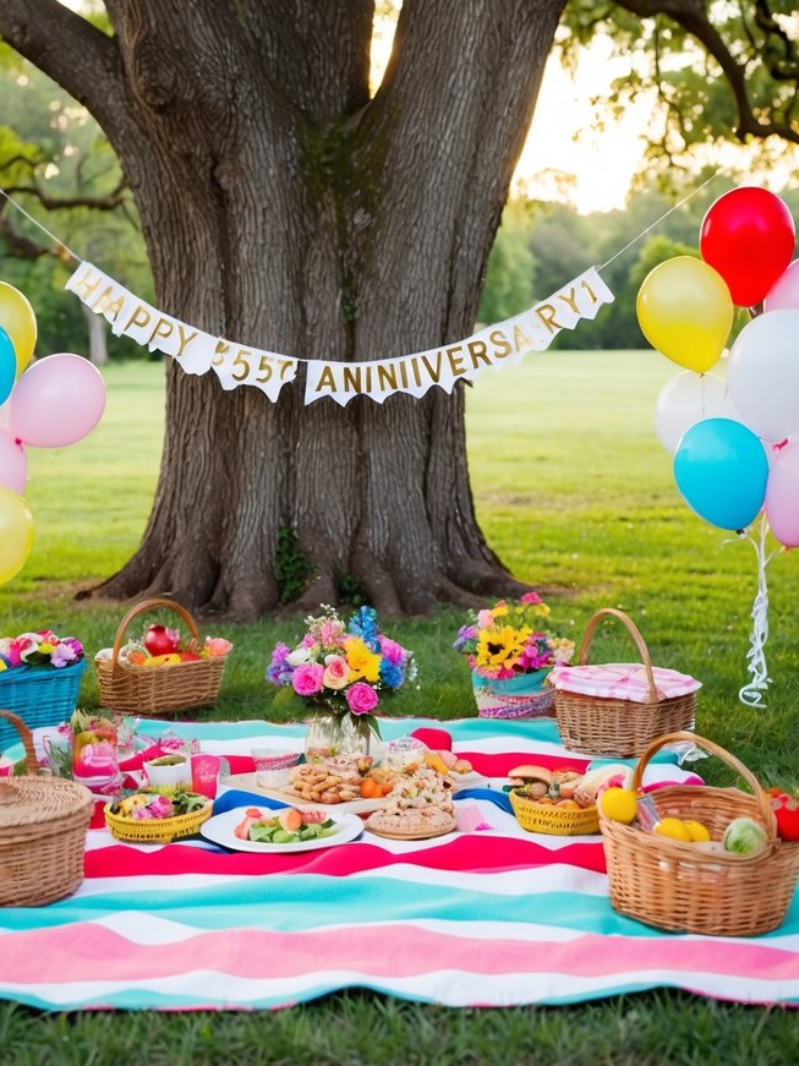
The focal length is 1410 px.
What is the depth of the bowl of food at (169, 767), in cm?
464.5
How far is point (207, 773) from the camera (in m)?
4.648
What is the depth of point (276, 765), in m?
4.914
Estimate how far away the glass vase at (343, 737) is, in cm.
488.3
